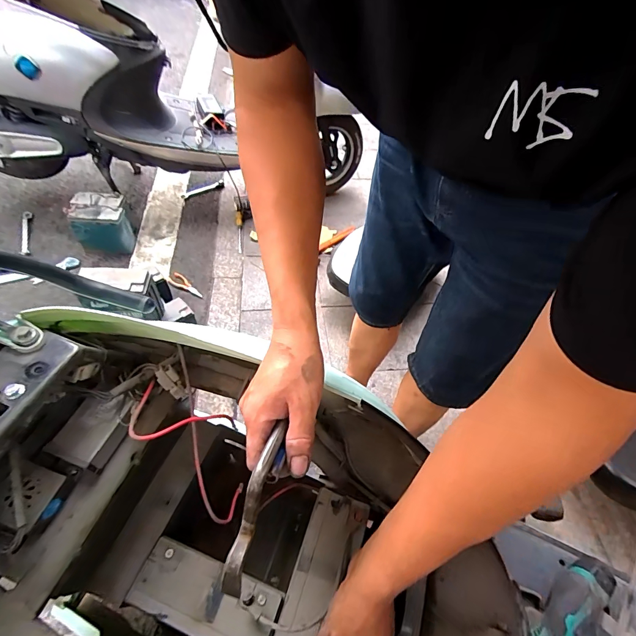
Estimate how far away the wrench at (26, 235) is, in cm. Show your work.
Edge pixels: (28, 211), (23, 255)
Physical size across the line of sight ≈ 18.2 cm
Apparent size = sqrt((28 - 23)^2 + (255 - 211)^2) = 44 px
Focal length ≈ 360 px
Depth = focal length * physical size / apparent size = 360 * 18.2 / 44 = 148.9 cm
